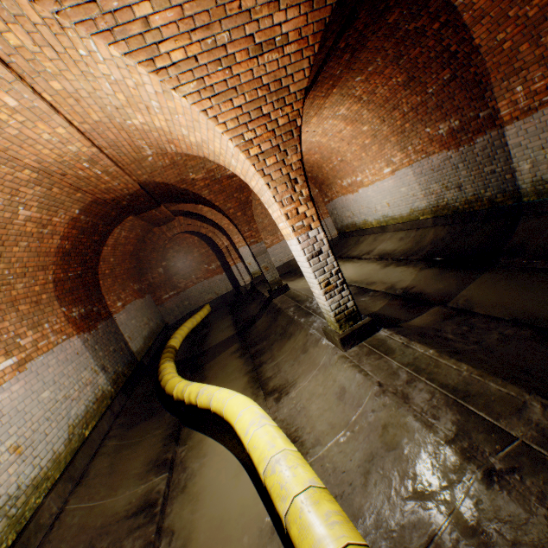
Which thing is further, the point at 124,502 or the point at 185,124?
the point at 124,502

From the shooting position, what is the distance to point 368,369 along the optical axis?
3427mm

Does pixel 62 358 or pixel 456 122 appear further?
pixel 456 122

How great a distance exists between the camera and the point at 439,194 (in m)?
7.53

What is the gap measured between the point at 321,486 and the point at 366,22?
20.0ft

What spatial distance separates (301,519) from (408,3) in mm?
6809

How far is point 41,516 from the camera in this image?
3.45 metres

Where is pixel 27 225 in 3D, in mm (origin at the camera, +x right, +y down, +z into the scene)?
(-4218, -832, 4749)

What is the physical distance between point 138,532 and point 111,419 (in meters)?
2.98

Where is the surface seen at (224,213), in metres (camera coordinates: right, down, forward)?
(-1.52, -1.86, 8.50)

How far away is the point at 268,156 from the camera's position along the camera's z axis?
3.54 metres

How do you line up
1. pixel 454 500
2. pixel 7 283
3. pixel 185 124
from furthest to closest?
1. pixel 7 283
2. pixel 185 124
3. pixel 454 500

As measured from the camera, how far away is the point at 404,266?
24.7 feet

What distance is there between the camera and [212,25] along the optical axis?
2566 millimetres

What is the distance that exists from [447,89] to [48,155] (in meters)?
7.36

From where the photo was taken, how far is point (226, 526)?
9.52ft

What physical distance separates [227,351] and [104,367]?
117 inches

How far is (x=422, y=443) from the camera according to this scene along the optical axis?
2.30 meters

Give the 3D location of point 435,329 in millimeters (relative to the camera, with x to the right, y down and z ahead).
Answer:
(2352, 815, 4019)

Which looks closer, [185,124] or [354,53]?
[185,124]

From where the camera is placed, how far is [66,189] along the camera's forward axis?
199 inches

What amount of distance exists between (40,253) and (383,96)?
8.38 metres

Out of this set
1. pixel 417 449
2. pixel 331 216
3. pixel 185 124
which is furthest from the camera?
pixel 331 216
